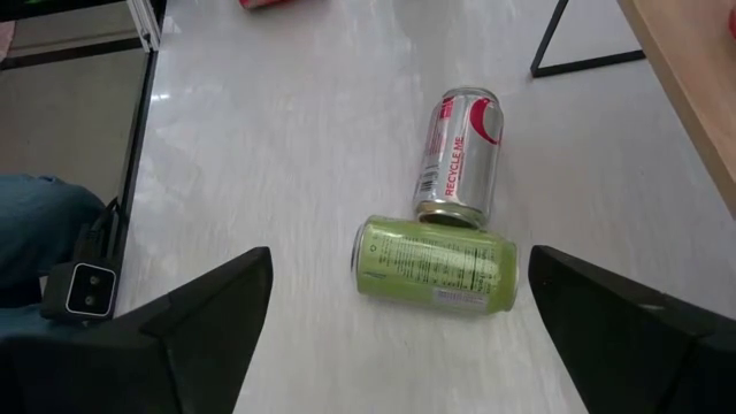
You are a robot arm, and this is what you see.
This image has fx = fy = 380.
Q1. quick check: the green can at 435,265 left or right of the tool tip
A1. right

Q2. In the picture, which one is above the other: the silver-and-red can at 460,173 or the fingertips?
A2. the silver-and-red can at 460,173

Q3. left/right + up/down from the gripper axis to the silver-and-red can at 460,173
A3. 6.3 centimetres to the right, 2.3 centimetres down

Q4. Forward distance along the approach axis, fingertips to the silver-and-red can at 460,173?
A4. ~19.0 centimetres

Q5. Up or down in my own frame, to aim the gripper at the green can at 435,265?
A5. down

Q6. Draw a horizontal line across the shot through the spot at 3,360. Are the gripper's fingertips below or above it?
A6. above

